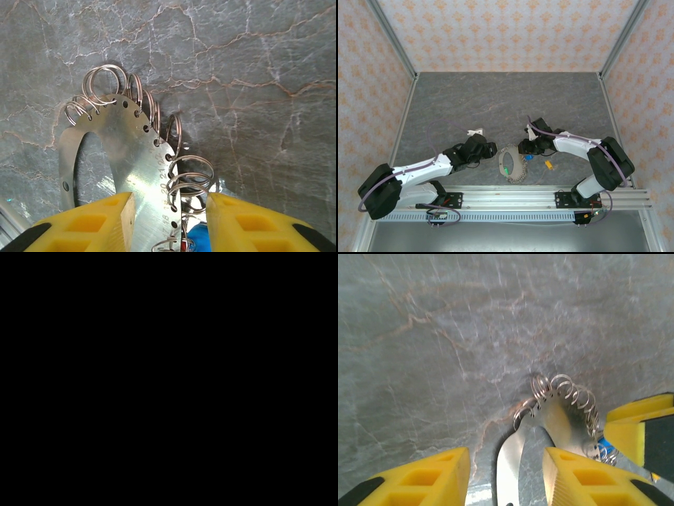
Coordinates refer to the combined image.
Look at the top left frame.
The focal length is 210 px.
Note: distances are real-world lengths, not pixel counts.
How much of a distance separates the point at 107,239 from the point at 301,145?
0.257 ft

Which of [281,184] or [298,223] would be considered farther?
[281,184]

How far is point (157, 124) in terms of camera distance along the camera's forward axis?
0.366ft

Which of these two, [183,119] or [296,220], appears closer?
[296,220]

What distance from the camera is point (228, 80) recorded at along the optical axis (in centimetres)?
9.2

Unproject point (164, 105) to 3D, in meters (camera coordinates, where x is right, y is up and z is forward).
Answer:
(-0.003, 0.010, 0.111)

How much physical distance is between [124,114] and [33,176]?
0.16 m

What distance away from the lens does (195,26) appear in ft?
0.31

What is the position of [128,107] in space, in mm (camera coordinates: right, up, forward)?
(-25, 10, 119)

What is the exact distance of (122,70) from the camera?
0.397 feet

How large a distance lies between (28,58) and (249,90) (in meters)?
0.18

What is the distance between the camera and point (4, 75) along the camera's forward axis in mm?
200

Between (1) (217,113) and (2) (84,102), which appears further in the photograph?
(2) (84,102)

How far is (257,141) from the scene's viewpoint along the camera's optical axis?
90mm

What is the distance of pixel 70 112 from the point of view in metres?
0.16

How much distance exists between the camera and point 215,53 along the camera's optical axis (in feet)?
0.30

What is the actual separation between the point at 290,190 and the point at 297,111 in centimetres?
3.4
